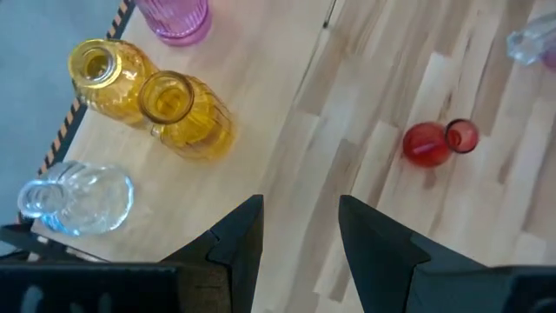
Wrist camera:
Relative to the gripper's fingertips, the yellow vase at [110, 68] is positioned five inches left, two inches up and four inches forward.
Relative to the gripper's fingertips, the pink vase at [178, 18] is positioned four inches left, four inches up and eight inches forward.
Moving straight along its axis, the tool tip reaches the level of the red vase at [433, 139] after eleven inches.
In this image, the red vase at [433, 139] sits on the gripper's right.
